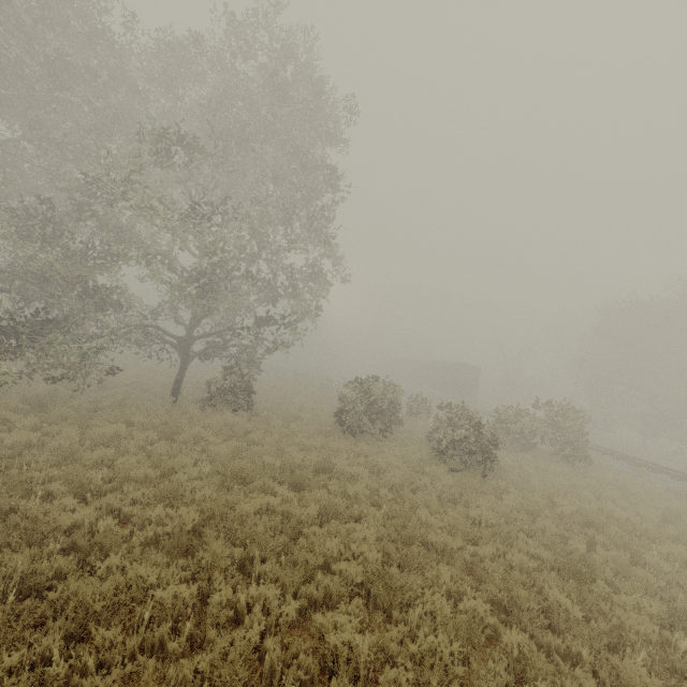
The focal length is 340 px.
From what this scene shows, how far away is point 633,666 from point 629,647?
53 centimetres

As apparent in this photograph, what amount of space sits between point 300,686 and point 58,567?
12.3 feet

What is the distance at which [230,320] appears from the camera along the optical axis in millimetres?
22734

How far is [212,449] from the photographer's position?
1077cm

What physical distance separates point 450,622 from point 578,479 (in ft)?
39.5

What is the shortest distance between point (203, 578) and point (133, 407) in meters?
10.7

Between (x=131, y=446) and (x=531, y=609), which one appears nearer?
(x=531, y=609)

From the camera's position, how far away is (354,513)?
8234mm

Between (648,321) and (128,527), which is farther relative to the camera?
(648,321)

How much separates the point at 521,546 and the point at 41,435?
44.8 ft

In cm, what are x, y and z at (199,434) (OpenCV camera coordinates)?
(-517, 325, 1229)

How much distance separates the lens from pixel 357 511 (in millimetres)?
8422

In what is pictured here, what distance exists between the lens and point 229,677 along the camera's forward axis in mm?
3715

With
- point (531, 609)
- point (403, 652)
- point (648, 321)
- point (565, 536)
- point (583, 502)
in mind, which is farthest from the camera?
point (648, 321)

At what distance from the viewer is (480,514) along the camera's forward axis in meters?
8.86

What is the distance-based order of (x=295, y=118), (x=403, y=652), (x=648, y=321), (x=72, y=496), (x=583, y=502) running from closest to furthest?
(x=403, y=652)
(x=72, y=496)
(x=583, y=502)
(x=295, y=118)
(x=648, y=321)

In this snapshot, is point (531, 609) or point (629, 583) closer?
point (531, 609)

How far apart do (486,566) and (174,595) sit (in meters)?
5.73

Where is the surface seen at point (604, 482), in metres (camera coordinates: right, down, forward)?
(11.69, 6.22, 15.37)

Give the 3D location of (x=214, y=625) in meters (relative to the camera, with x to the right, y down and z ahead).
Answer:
(-1.67, 3.64, 4.43)

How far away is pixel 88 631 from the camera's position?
423cm

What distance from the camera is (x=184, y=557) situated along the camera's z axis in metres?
5.98
